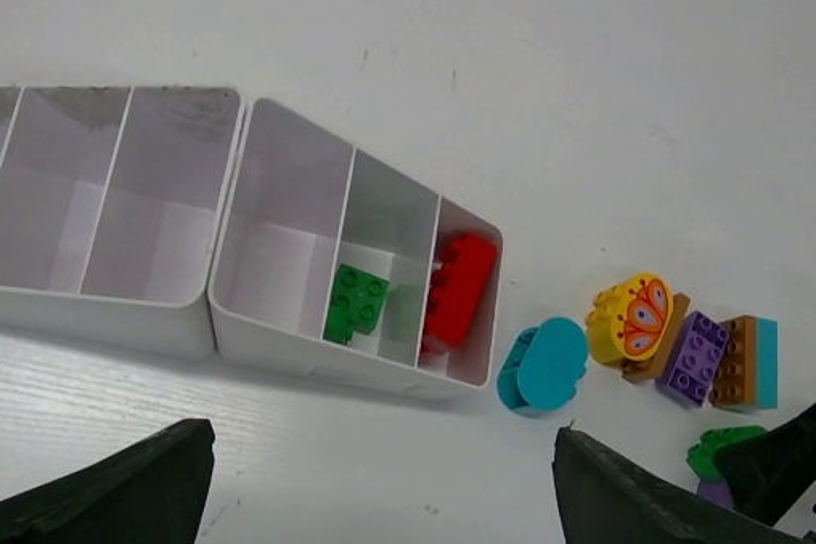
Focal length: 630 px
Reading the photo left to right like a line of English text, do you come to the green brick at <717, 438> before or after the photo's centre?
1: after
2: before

1

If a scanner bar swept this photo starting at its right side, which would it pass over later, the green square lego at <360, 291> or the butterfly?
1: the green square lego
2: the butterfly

1

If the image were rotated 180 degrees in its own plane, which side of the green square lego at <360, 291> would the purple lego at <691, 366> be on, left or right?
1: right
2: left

2

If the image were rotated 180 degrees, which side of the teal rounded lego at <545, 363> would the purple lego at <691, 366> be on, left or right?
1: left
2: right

1

